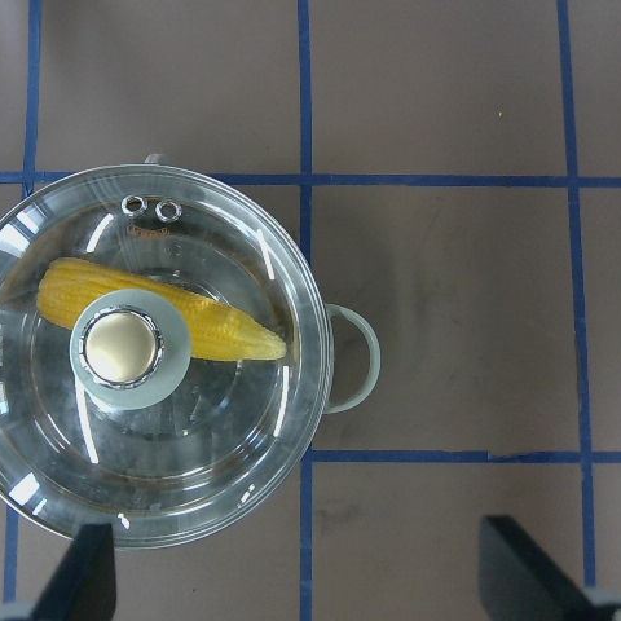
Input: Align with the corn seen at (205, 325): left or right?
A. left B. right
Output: A
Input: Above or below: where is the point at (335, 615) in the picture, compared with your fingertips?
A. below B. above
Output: A
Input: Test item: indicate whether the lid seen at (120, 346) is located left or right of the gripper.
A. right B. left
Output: B
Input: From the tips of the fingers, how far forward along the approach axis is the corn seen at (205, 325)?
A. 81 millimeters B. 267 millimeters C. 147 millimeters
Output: B
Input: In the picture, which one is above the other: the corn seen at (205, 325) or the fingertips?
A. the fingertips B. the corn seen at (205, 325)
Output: B
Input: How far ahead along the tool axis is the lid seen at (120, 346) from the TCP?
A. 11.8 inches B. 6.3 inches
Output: B
